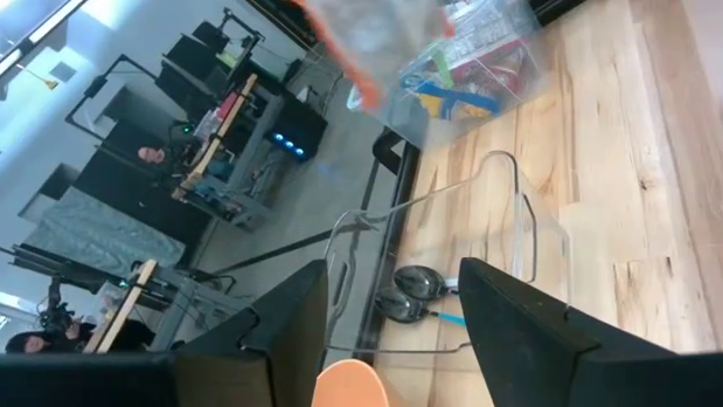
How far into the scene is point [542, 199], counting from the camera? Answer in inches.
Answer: 15.6 inches
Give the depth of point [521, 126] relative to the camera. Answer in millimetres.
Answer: 479 millimetres
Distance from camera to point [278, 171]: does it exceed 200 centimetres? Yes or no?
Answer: yes
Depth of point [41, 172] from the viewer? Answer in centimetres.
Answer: 364.4 centimetres
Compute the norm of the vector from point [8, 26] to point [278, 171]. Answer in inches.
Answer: 100.7 inches
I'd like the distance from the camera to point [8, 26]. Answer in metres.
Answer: 3.262 metres
